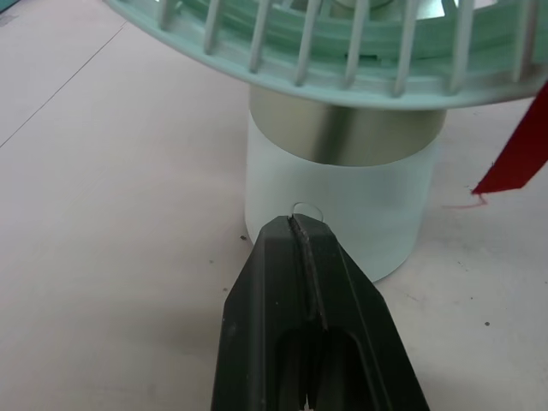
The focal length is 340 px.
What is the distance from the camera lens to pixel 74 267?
0.475 ft

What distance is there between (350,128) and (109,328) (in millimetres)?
112

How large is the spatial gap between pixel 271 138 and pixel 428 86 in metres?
0.049

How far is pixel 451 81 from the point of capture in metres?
0.064

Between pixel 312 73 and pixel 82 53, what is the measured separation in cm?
29.0

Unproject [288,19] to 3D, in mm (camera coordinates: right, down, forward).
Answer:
(3, -38, 68)

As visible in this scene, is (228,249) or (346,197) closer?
(346,197)

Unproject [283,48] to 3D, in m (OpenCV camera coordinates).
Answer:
(0.002, -0.033, 0.069)

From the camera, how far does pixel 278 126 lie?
0.099 metres

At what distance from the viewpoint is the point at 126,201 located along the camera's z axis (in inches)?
6.61

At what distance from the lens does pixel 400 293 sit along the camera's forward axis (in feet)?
0.426

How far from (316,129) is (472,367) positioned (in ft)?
0.311

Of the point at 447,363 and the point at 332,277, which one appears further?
the point at 447,363

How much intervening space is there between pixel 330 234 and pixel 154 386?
0.263ft

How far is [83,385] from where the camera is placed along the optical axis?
0.372 ft

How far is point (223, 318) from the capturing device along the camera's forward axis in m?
0.063

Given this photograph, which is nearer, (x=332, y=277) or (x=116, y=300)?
(x=332, y=277)

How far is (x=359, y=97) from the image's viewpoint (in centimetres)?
6.6

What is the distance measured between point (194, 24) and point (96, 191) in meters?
0.133

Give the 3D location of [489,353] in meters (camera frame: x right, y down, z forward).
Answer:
(0.073, 0.051, 0.114)

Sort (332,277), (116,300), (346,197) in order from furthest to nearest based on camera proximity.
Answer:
(116,300) > (346,197) > (332,277)

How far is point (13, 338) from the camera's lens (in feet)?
0.415

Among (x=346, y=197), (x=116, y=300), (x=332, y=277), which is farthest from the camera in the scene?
(x=116, y=300)
